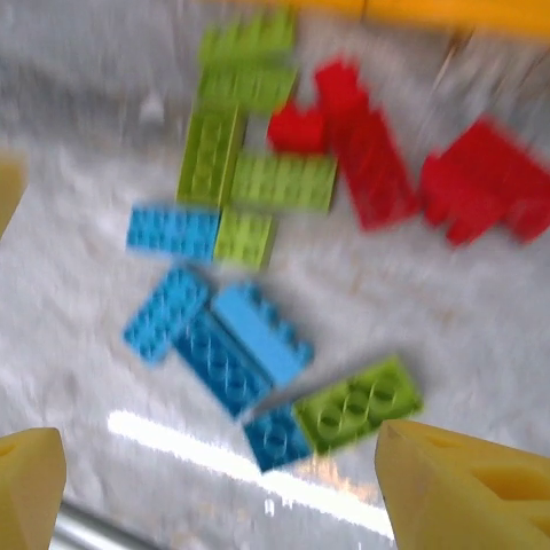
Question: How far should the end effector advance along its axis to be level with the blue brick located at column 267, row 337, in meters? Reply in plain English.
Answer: Along the gripper's pointing direction, the blue brick located at column 267, row 337 lies ahead of the fingertips by 0.143 m.

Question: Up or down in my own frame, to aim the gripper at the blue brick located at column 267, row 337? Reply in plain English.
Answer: For pointing at the blue brick located at column 267, row 337, the required vertical shift in gripper coordinates is down.

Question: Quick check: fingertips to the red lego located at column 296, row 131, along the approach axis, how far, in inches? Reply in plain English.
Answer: In the gripper's forward direction, the gap from the tips to the red lego located at column 296, row 131 measures 7.8 in.

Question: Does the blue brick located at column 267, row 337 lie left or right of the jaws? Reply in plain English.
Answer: The side of the gripper that the blue brick located at column 267, row 337 is on is the right.

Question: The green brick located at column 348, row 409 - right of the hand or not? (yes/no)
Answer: yes

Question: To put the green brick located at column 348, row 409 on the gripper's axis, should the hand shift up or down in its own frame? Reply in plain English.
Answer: In the tool frame, the vertical direction toward the green brick located at column 348, row 409 is down.

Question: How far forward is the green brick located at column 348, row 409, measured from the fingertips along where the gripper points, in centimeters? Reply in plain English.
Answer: The forward distance from the fingertips along the approach axis to the green brick located at column 348, row 409 is 12.0 cm.

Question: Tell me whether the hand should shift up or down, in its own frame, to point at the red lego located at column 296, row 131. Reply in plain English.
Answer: For pointing at the red lego located at column 296, row 131, the required vertical shift in the tool frame is up.

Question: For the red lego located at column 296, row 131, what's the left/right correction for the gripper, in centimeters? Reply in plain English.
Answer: Measured sideways from the fingers, the position of the red lego located at column 296, row 131 is 4.6 cm right.

